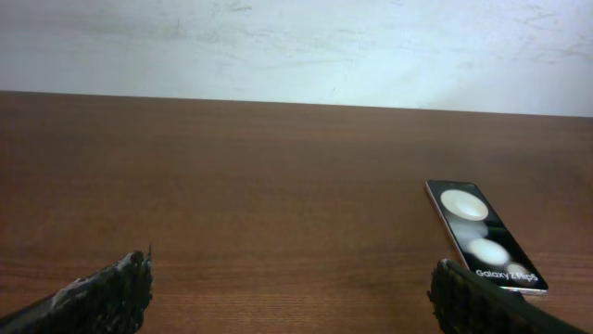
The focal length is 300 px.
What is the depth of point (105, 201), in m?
0.353
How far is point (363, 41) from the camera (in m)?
0.559
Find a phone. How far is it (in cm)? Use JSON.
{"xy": [495, 258], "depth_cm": 31.4}
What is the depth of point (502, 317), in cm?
6.7
